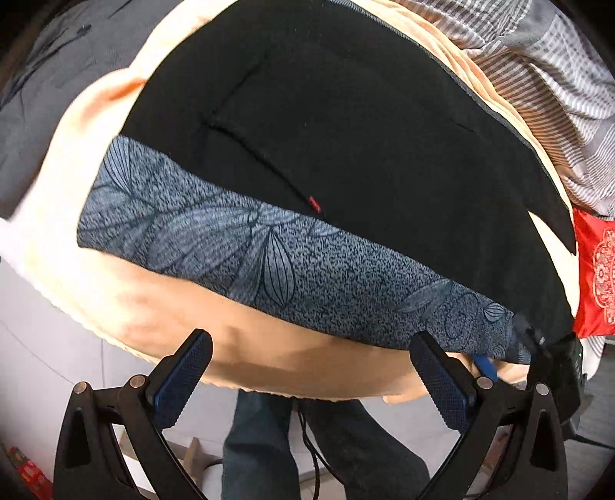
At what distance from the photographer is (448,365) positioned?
0.07 metres

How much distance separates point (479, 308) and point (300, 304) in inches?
6.52

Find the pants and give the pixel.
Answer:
(346, 146)

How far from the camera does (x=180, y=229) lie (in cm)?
10.9

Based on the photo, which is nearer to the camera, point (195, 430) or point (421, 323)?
point (421, 323)

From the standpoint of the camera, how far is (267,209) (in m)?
0.12

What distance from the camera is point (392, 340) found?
149mm

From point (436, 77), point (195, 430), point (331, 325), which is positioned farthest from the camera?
point (195, 430)

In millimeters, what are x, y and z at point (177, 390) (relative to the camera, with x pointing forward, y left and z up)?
(70, 51, -50)

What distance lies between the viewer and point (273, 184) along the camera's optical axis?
4.82 inches

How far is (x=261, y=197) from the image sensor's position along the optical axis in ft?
0.40

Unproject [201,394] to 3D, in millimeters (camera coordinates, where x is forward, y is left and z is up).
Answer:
(626, 354, -441)

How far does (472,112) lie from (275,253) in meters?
0.31

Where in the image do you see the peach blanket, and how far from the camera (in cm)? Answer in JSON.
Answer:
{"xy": [269, 358], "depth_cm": 14.9}

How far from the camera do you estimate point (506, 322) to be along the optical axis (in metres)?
0.18

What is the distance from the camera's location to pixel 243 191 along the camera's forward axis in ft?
0.39

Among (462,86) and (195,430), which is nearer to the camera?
(462,86)

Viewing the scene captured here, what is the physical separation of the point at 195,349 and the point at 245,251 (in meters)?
0.06

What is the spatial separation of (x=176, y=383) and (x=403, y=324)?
138 mm
